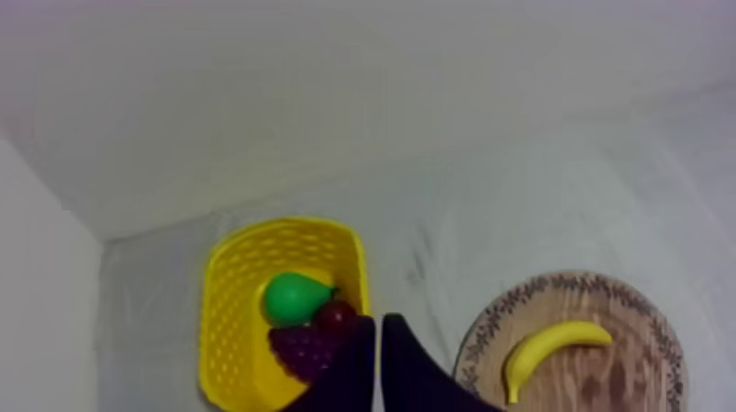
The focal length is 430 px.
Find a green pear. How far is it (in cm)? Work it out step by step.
Position in the image: (292, 297)
Endpoints: (263, 300), (329, 300)
Size in pixels = 329 − 263 = 66 px
Actual size ≈ 8.2 cm
Depth = focal length × actual size / size in pixels = 430 × 8.2 / 66 = 53.4 cm
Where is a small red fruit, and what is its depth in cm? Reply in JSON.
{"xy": [337, 317], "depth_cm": 49.2}
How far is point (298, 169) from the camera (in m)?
0.635
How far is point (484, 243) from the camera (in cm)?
57.8
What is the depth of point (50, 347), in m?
0.421
